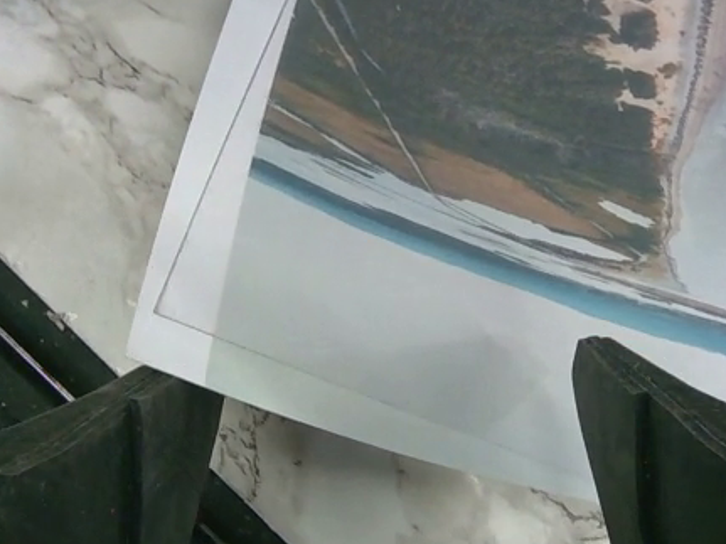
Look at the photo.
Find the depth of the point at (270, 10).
I'd say 21.2cm.
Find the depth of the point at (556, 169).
I'd say 21.1cm.
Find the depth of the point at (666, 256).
I'd say 20.9cm.
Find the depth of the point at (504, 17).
I'd say 21.7cm.
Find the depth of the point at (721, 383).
I'd say 20.4cm.
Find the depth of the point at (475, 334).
I'd say 20.1cm.
